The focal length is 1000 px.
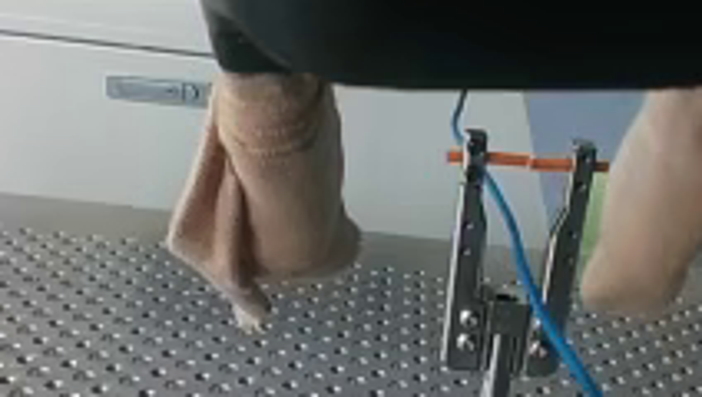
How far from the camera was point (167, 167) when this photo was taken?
3.725 feet

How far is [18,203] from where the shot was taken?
670 millimetres

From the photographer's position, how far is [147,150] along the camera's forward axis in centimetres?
113.2

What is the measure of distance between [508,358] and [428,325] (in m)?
0.288

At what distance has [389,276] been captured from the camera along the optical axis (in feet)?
2.016

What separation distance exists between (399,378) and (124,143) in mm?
712

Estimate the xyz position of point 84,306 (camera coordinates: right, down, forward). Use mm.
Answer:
(-137, 55, 531)

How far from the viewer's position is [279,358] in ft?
1.637

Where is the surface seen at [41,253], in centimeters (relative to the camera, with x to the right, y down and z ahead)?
(-17.7, 3.1, 59.3)

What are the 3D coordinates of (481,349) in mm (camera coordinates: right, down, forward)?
(35, 40, 266)

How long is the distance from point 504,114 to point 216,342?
0.571 meters

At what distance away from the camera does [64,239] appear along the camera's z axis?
24.21 inches

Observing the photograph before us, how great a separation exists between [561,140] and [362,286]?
37.1 centimetres

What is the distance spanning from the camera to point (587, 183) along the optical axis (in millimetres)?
250

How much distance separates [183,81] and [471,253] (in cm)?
89.4

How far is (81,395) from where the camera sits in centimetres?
44.5

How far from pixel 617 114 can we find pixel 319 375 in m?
0.602

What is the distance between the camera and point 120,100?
1121 mm
